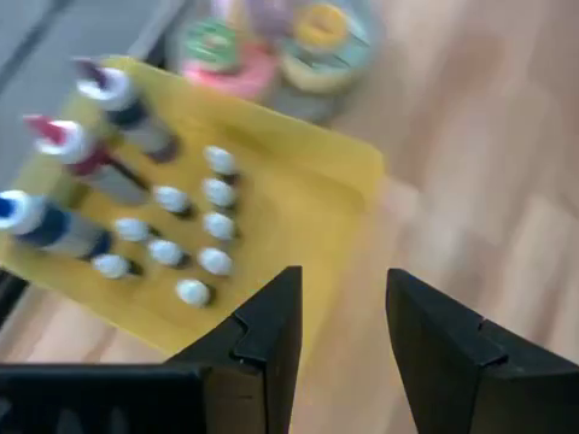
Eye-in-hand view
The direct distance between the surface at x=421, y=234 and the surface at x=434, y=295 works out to 23.8 centimeters.
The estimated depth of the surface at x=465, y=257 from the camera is 30.0 centimeters.
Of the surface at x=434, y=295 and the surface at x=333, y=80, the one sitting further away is the surface at x=333, y=80.
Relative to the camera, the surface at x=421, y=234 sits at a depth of 31.1 centimeters.
